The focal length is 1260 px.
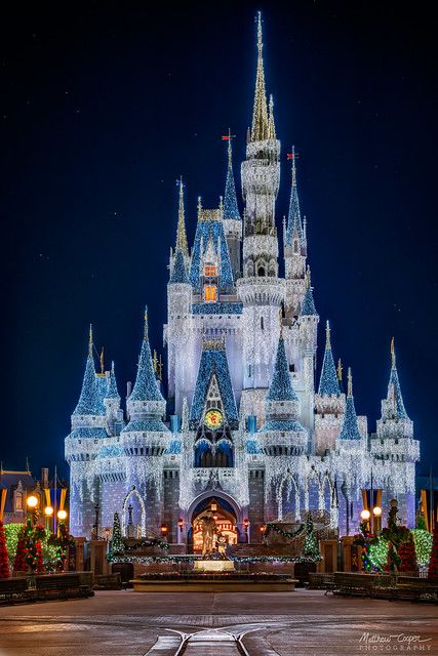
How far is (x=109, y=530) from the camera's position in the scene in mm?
74562

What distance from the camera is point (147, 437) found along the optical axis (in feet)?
259

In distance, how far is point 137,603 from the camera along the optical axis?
3359 cm

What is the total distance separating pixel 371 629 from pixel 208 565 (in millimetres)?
26729

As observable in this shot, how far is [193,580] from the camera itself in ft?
145

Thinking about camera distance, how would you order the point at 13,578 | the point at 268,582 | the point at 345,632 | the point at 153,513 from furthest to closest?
the point at 153,513 > the point at 268,582 > the point at 13,578 > the point at 345,632

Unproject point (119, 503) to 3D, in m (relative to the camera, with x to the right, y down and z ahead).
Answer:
(-6.33, 11.19, 79.94)

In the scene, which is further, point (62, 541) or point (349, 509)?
point (349, 509)

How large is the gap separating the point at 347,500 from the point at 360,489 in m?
1.11

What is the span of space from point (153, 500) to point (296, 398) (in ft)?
36.5

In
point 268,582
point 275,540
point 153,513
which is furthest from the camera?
point 153,513

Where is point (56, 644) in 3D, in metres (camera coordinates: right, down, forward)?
(-2.67, 5.22, 20.72)

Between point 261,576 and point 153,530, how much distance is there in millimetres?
33222

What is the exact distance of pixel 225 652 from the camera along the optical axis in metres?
19.3

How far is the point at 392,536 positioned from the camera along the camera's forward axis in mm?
37750

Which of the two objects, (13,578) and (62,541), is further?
(62,541)

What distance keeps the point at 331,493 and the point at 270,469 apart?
444cm

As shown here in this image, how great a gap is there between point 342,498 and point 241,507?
663 cm

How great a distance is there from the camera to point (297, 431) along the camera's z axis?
257 ft

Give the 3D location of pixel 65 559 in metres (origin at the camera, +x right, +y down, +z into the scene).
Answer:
(-5.93, 8.92, 48.44)

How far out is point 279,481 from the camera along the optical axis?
77562 millimetres

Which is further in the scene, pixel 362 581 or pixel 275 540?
pixel 275 540

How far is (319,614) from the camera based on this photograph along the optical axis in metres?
27.7
